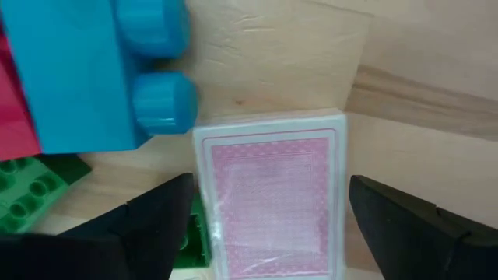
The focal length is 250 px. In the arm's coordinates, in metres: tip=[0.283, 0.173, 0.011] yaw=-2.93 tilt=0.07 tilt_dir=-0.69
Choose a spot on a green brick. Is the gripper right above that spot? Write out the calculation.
Green brick: at (36, 177)
Going straight down, the gripper lands at: (271, 163)
Offset right in the image ≈ -0.106 m
Offset up in the image ≈ 0.001 m
Image right, in the arm's axes = (cos(yaw), sin(yaw)) = (cos(-2.93), sin(-2.93)) = (-0.978, -0.210)
Image up, in the arm's axes = (-sin(yaw), cos(yaw)) = (0.210, -0.978)
Move = offset right × image right + offset up × image up = -0.106 × (-0.978, -0.210) + 0.001 × (0.210, -0.978) = (0.104, 0.021) m
Target = tip + move = (0.283, 0.173) + (0.104, 0.021) = (0.387, 0.194) m
Length of the move = √(0.104² + 0.021²) = 0.106 m
Lined up (within 0.02 m)? 0.106 ≥ 0.02, so no
